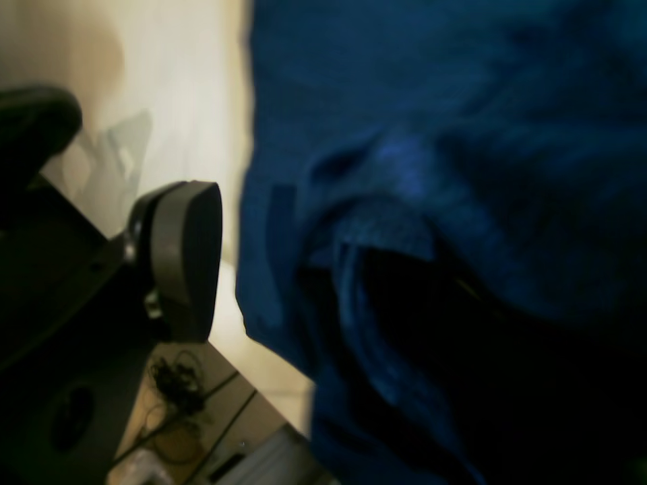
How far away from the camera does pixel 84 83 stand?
282 millimetres

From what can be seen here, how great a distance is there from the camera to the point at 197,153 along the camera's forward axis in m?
0.216

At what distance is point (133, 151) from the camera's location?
263 millimetres

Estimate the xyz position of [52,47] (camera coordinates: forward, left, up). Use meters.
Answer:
(0.300, 0.233, 0.168)

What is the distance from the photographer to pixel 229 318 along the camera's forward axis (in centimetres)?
24.3

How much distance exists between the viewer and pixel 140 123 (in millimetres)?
246

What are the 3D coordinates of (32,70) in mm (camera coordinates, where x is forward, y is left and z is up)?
(343, 288, 171)

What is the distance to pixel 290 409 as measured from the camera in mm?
228

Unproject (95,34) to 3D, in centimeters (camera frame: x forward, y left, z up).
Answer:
(25.2, 16.3, 14.9)

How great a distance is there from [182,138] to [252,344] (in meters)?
0.137

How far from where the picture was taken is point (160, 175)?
249mm

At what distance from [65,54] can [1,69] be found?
0.201m

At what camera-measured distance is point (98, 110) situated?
0.279m

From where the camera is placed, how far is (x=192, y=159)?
22.1 cm
